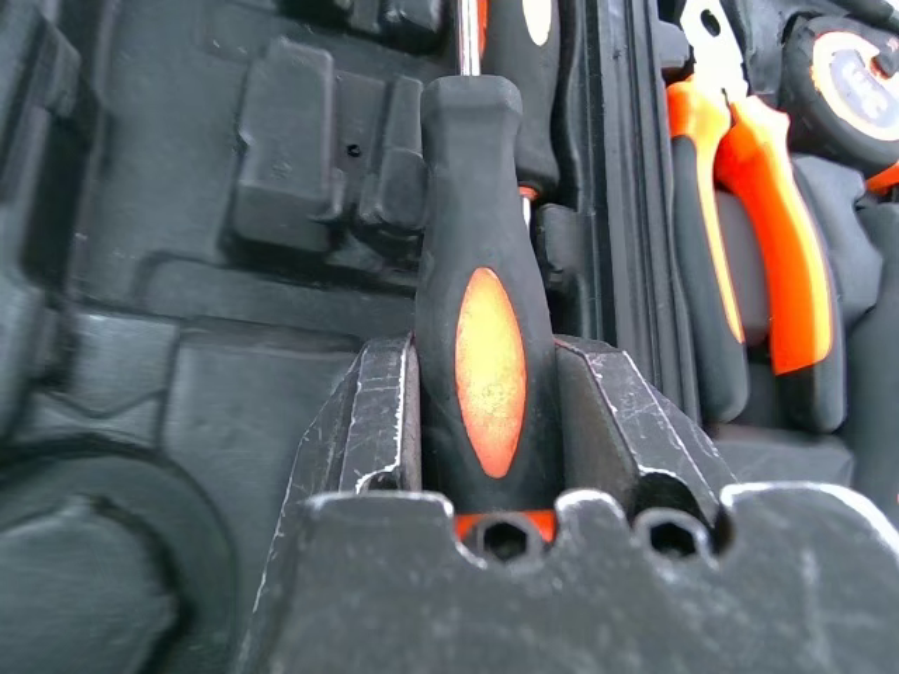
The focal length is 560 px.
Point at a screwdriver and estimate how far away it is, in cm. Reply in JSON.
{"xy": [471, 339], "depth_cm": 8.5}
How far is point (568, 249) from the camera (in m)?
0.136
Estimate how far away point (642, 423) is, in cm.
6.8
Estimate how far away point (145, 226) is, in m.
0.119
